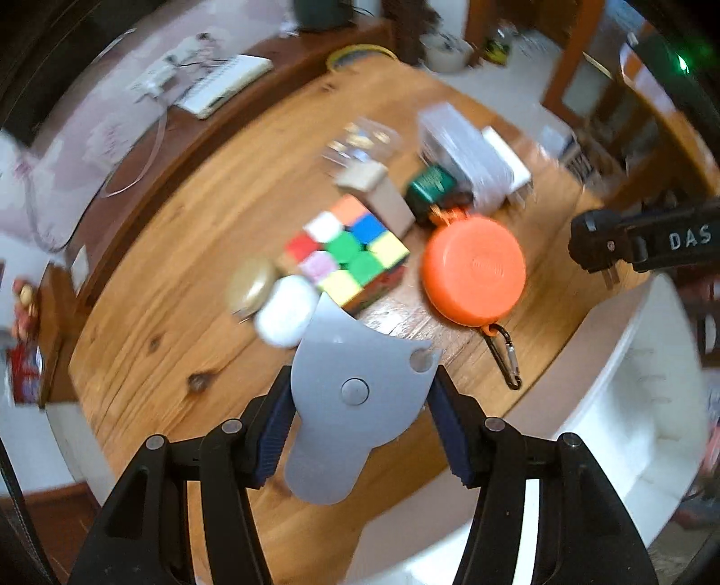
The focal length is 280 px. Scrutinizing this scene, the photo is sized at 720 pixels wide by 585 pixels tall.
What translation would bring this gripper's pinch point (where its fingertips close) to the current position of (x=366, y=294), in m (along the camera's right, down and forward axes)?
(0.003, -0.039, 0.048)

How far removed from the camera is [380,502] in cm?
18.1

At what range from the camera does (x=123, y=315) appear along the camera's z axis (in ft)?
0.77

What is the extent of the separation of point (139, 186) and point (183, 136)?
22.6 cm

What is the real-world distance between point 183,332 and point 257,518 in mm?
190

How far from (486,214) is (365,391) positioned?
0.614 ft

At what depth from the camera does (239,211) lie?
0.24m

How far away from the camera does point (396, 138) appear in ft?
0.76

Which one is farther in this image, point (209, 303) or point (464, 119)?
point (209, 303)

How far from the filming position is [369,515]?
17.9 centimetres

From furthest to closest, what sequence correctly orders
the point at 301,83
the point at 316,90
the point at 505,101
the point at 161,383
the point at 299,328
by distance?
the point at 505,101 > the point at 301,83 > the point at 316,90 > the point at 161,383 > the point at 299,328

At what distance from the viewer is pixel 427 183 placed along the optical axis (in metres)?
0.18

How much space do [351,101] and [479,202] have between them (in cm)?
19.7

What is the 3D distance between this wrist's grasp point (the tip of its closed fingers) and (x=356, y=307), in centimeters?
6.8

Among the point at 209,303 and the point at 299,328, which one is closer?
the point at 299,328

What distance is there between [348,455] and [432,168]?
19.2 centimetres

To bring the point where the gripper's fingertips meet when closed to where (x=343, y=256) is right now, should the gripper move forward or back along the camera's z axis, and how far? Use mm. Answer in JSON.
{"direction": "forward", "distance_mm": 34}

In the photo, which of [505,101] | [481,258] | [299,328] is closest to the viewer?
[481,258]

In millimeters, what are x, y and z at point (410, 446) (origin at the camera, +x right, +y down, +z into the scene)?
(38, 111, 189)

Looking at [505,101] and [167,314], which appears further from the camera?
[505,101]

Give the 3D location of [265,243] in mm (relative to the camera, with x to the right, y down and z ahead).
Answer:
(-85, -51, 231)

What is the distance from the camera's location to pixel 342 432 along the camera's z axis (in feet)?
0.32

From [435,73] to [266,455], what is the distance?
1632mm

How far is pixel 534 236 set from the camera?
21.0 centimetres

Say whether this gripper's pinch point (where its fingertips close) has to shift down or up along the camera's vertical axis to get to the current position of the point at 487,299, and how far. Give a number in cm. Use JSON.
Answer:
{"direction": "up", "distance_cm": 3.6}

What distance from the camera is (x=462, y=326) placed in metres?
0.20

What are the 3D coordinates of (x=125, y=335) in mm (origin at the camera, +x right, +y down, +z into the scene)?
(-271, 39, 230)
